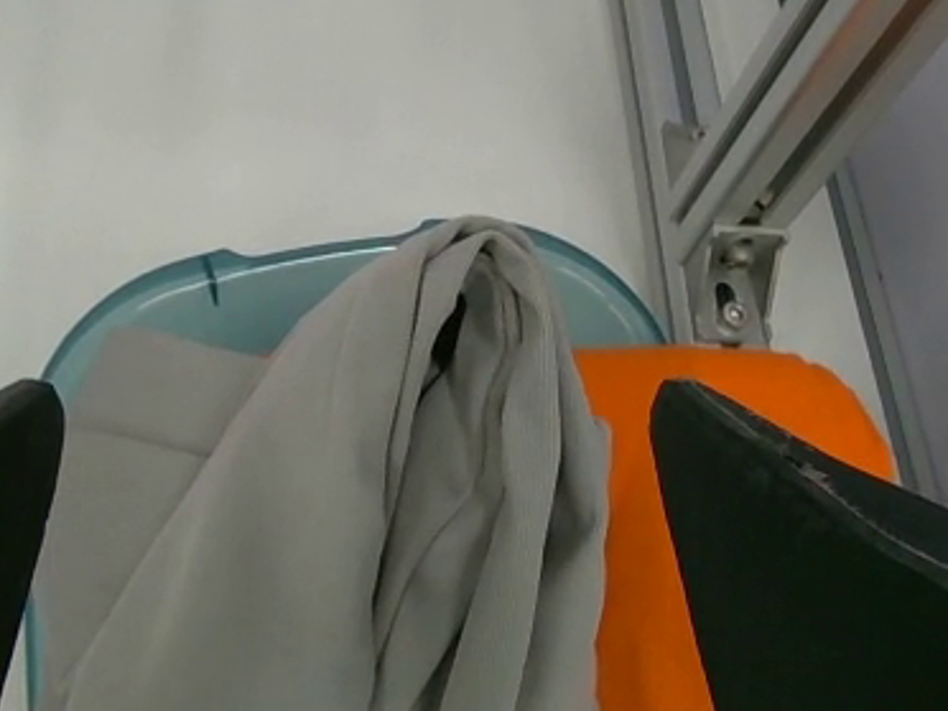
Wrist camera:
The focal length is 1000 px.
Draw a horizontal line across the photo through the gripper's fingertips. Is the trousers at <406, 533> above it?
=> No.
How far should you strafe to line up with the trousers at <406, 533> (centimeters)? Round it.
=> 1 cm right.
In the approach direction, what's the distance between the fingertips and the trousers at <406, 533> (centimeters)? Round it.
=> 3 cm.
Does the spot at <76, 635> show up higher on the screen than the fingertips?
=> No.
